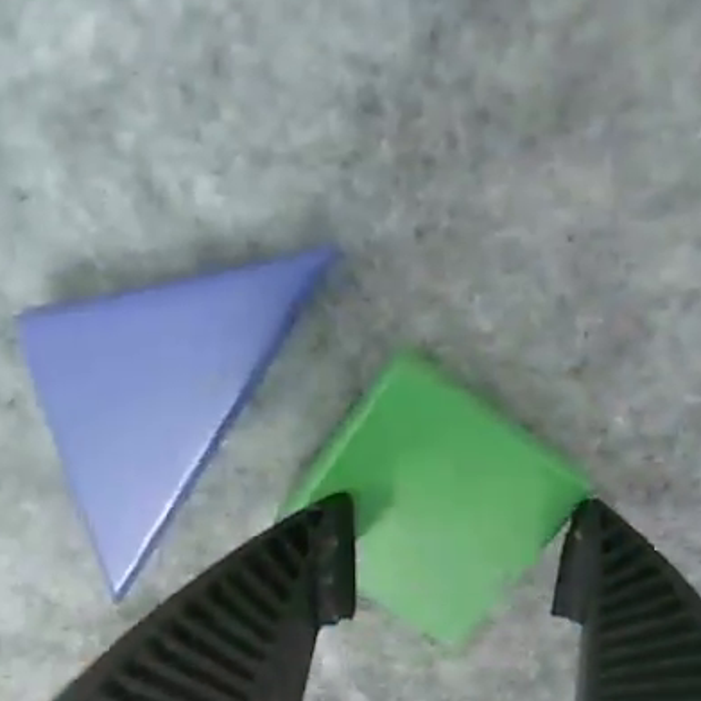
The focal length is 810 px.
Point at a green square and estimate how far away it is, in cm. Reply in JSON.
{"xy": [441, 481], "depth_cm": 12.3}
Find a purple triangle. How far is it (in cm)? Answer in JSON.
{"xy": [155, 384], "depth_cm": 12.2}
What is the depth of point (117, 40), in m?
0.12
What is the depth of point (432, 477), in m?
0.12
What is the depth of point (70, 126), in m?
0.12
